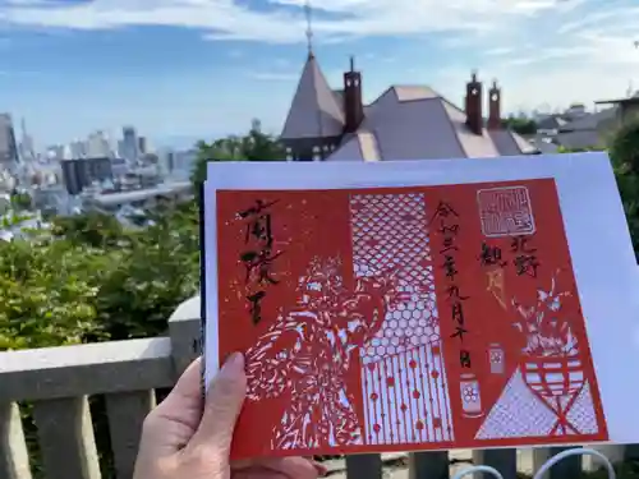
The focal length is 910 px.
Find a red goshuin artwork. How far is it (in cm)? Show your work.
Location: (404, 321)
Opposite edges: (220, 298), (588, 344)
Size in pixels = √((588 - 220)² + (344 - 298)²) = 371 px
Physical size ≈ 22.0 cm
Depth = focal length × physical size / size in pixels = 910 × 22.0 / 371 = 54.0 cm
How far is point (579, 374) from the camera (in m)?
0.535
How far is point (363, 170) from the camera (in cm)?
56.7
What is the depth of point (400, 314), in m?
0.542
